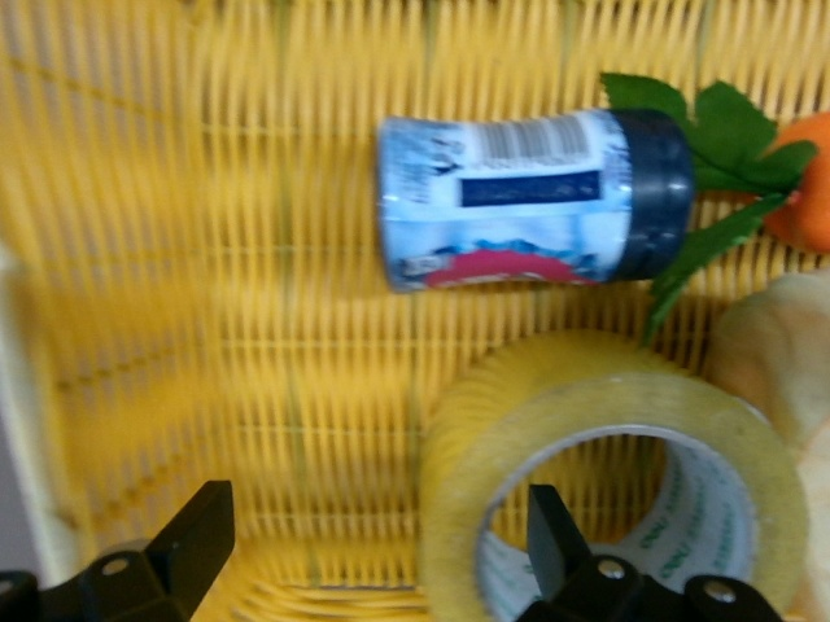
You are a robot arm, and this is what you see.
From the end effector fingertips to the tape at x=728, y=515 it is 4.2 in.
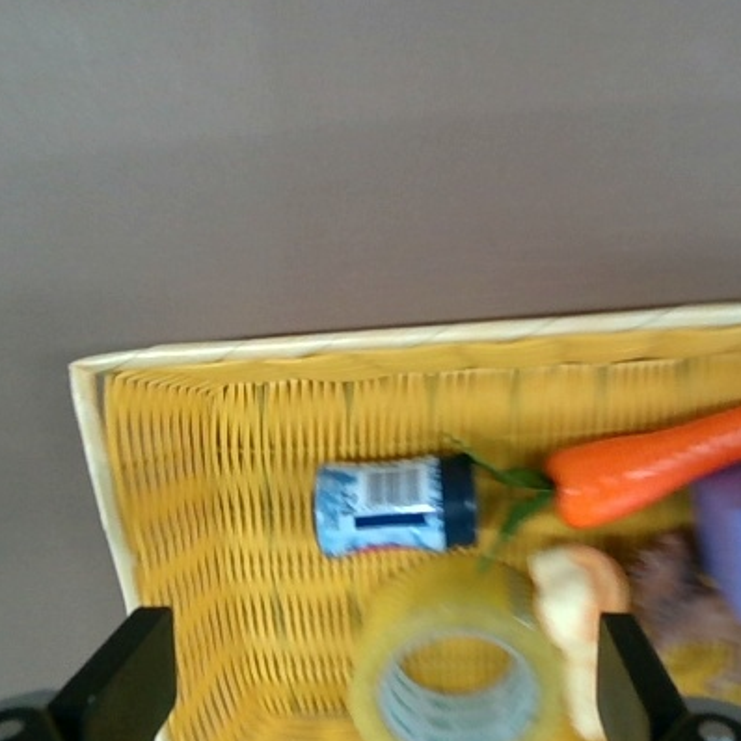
From the end effector fingertips to the tape it is 11.5 in.
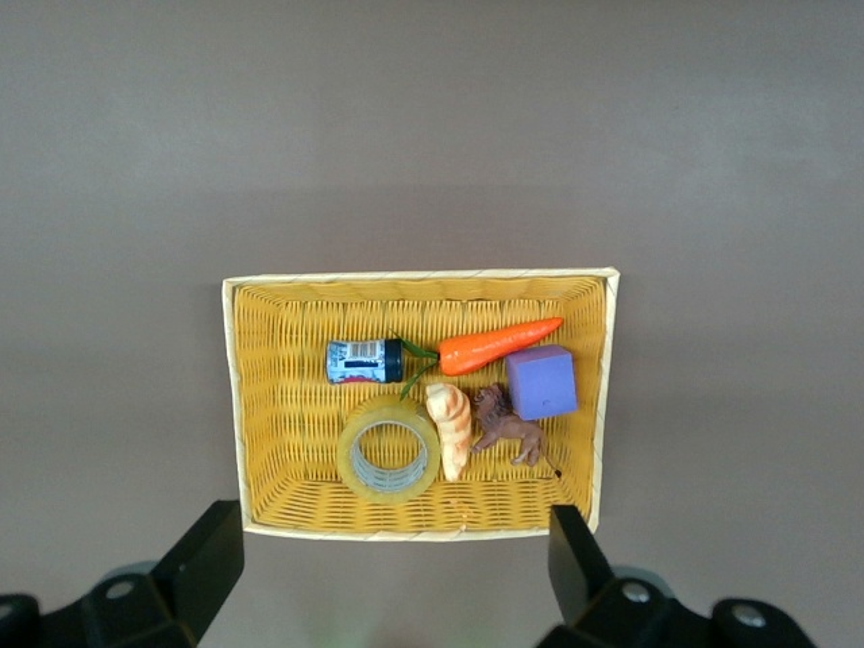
From the end effector fingertips to the cube it is 15.4 in.
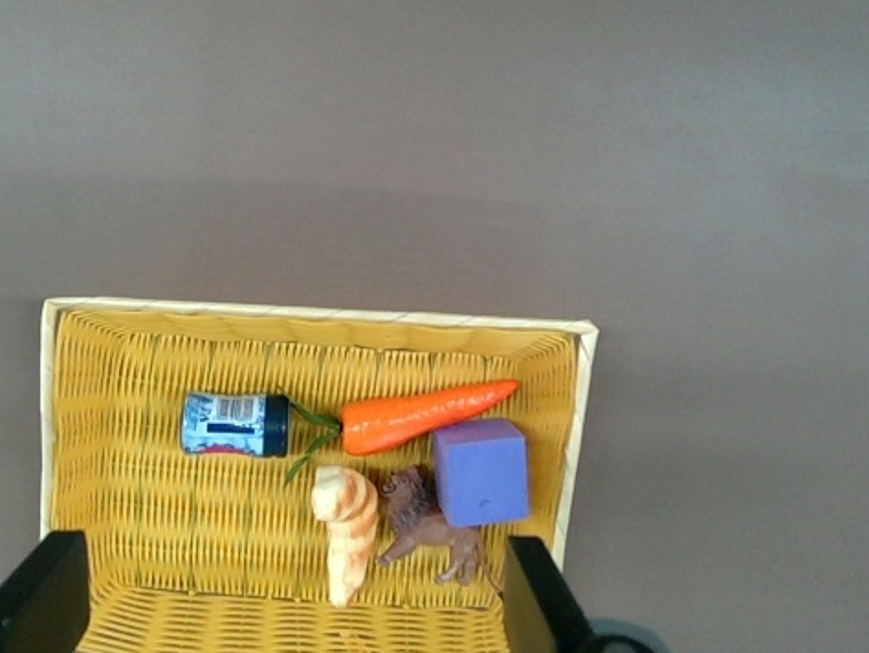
From the end effector fingertips to the cube at x=483, y=490 it is 14.9 in.
